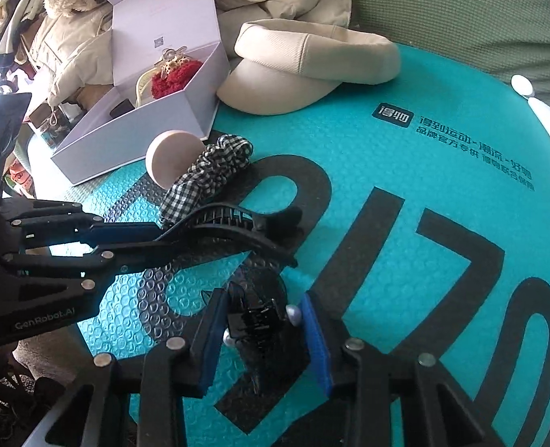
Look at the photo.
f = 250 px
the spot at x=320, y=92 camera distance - 230mm
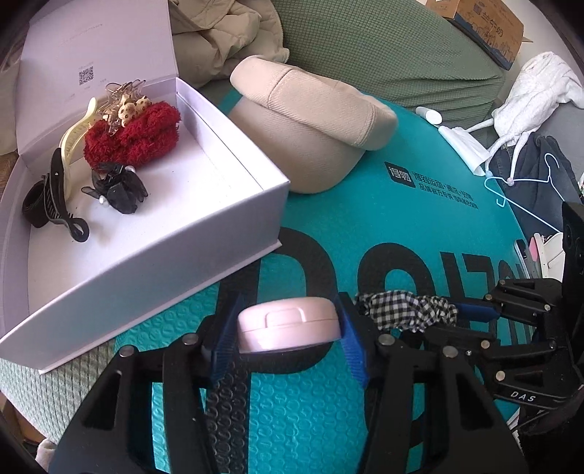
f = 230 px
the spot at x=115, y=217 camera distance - 158mm
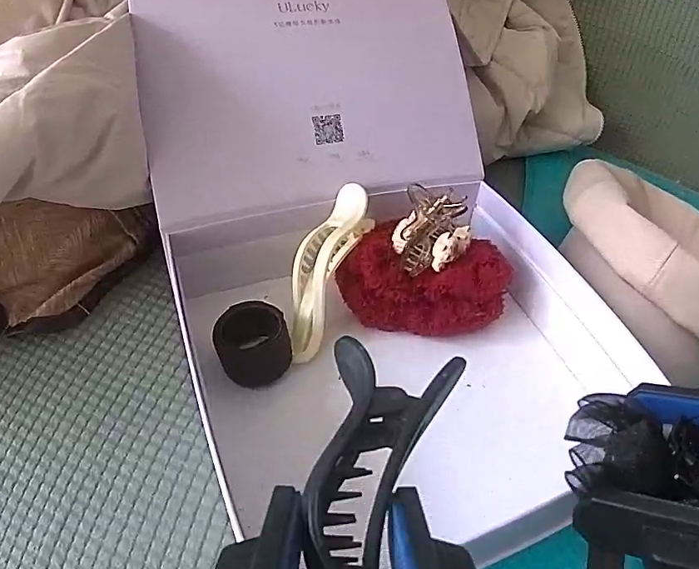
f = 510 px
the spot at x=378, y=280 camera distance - 335mm
